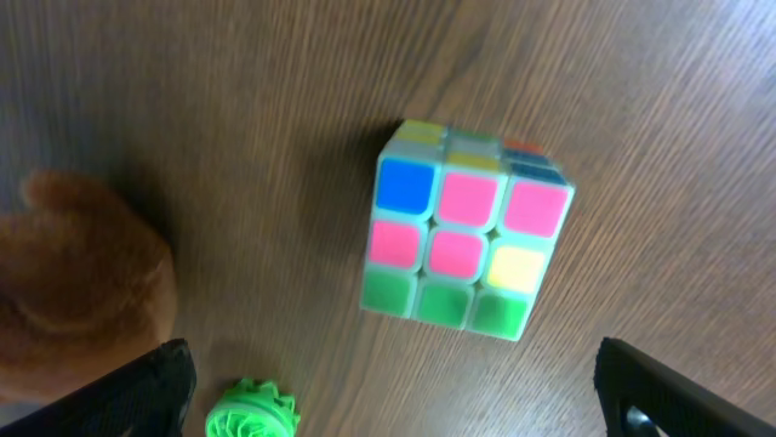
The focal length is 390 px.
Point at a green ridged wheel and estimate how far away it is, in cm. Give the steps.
Location: (255, 413)
Opposite edges: (214, 407), (294, 407)
Span in the image = 294 − 214 = 80 px
Physical span ≈ 4.5 cm
Distance = focal length × physical span / span in the image = 390 × 4.5 / 80 = 21.9 cm
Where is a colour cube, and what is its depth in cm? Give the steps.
Location: (473, 192)
Opposite edges: (372, 210), (552, 250)
Span in the image = √((552 − 372)² + (250 − 210)²) = 184 px
Physical span ≈ 5.5 cm
Distance = focal length × physical span / span in the image = 390 × 5.5 / 184 = 11.7 cm
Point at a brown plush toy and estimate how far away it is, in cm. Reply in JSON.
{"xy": [87, 277], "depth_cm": 15.8}
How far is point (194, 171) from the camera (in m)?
0.19
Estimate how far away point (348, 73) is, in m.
0.16
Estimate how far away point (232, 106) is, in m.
0.17
